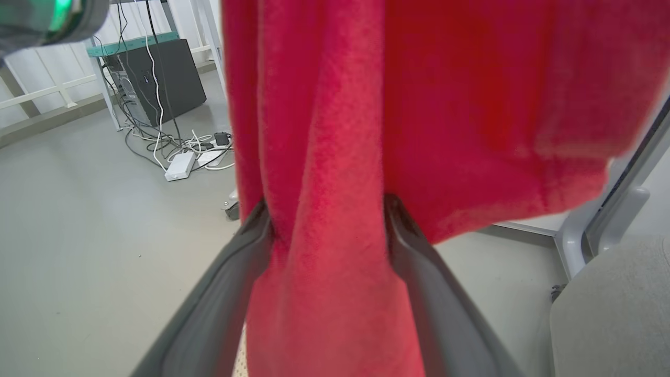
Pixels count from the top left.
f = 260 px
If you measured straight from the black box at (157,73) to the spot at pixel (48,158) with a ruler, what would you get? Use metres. Around 0.82 meters.
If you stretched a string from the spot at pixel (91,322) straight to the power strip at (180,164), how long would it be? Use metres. Around 0.72 meters.
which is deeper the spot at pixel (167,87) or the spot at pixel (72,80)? The spot at pixel (72,80).
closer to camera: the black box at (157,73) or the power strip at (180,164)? The power strip.
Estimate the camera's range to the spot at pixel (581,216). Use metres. Around 0.58 meters.
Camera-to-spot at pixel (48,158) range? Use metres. Around 1.44 meters.
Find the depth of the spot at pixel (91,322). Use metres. Around 0.62 meters.
